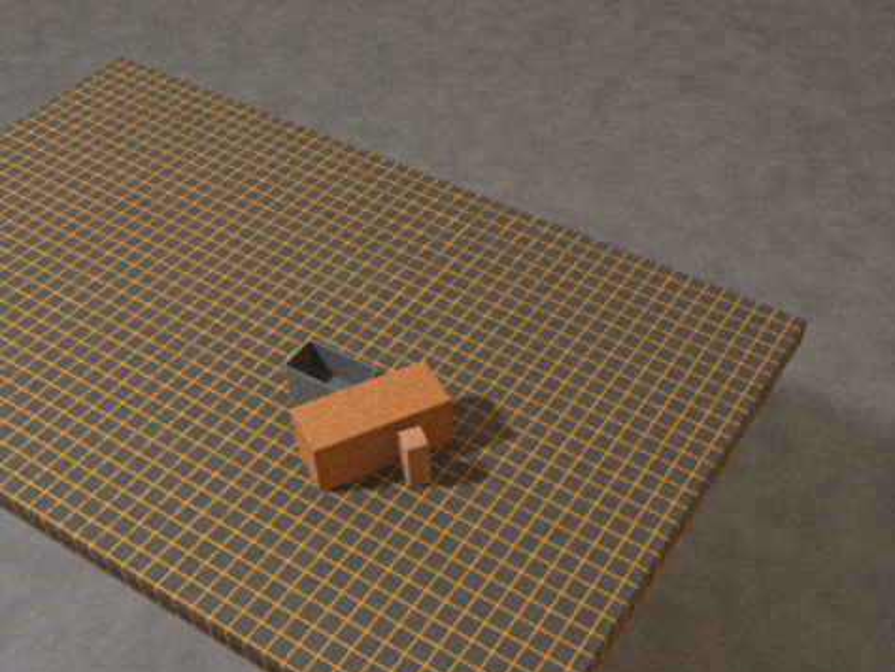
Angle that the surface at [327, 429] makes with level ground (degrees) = 0
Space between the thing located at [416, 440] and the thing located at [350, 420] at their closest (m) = 0.01
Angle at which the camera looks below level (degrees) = 44
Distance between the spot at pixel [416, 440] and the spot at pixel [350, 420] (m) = 0.06
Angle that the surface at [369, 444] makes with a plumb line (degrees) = 0
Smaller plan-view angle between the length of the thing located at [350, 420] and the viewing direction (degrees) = 65
